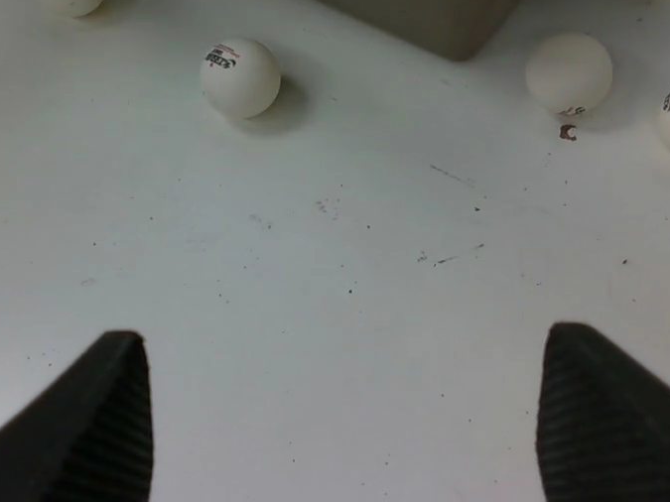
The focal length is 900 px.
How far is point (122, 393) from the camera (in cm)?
10.4
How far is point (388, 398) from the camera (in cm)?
37.0
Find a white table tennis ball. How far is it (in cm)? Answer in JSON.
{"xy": [239, 73], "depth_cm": 42.9}
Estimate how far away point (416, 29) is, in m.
0.458
